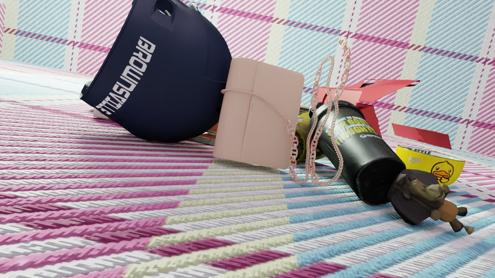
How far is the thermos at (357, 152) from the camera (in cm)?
54.2
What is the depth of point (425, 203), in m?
0.378
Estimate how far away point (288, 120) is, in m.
0.433
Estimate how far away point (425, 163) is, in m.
0.635
